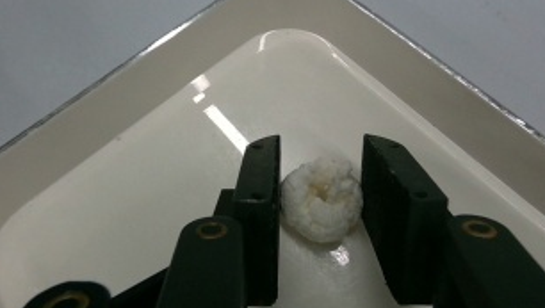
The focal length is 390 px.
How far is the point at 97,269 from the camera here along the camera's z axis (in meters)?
0.114

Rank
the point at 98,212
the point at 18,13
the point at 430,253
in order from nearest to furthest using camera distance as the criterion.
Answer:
1. the point at 430,253
2. the point at 98,212
3. the point at 18,13

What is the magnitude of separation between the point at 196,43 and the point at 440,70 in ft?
0.257

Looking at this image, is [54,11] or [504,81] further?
[54,11]

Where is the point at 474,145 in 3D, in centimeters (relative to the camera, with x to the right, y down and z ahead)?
(6.0, -0.3, 11.2)

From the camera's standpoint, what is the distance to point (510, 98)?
12.5 centimetres

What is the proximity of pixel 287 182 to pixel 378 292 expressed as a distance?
0.136ft

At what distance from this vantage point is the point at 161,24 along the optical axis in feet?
0.500

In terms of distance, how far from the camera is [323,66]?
0.135 m

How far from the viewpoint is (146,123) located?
132 millimetres

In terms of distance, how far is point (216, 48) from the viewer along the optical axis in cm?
13.6

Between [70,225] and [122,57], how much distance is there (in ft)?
0.210

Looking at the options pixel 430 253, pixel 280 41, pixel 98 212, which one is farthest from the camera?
pixel 280 41

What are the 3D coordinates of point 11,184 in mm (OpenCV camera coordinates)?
(-77, 9, 118)

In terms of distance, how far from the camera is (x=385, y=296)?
0.337ft

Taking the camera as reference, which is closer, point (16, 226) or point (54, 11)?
point (16, 226)

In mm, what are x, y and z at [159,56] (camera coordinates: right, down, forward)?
(-36, -32, 125)

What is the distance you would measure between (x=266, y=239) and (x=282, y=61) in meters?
0.082

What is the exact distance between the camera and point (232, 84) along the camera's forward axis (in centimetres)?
13.6

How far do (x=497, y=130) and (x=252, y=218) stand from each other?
77 millimetres

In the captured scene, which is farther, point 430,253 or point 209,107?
point 209,107

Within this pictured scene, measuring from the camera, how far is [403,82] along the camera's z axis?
122 mm

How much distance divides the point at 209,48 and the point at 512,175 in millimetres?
103
